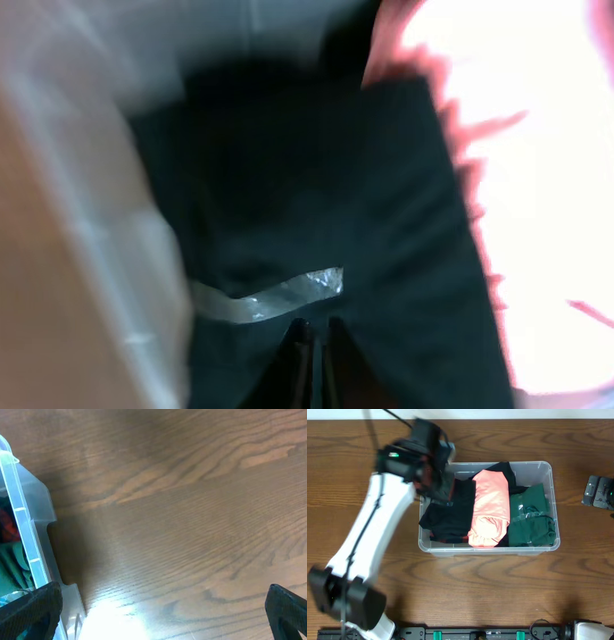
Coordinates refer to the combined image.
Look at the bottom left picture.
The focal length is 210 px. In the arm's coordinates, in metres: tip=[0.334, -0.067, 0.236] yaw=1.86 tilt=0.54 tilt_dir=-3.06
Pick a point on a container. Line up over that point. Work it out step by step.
Container: at (21, 525)
Spot straight below the gripper: (144, 559)
Error right in the image ~ -0.124 m
Error up in the image ~ 0.042 m
Image right, in the arm's axes = (cos(yaw), sin(yaw)) = (cos(1.86), sin(1.86)) = (-0.285, 0.958)
Image up, in the arm's axes = (-sin(yaw), cos(yaw)) = (-0.958, -0.285)
Move = error right * image right + error up * image up = -0.124 * (-0.285, 0.958) + 0.042 * (-0.958, -0.285) = (-0.005, -0.131) m
New position = tip + move = (0.334, -0.067) + (-0.005, -0.131) = (0.329, -0.198) m
Length of the move = sqrt((-0.005)**2 + (-0.131)**2) = 0.131 m
Already lined up (within 0.02 m)? 0.131 >= 0.02, so no
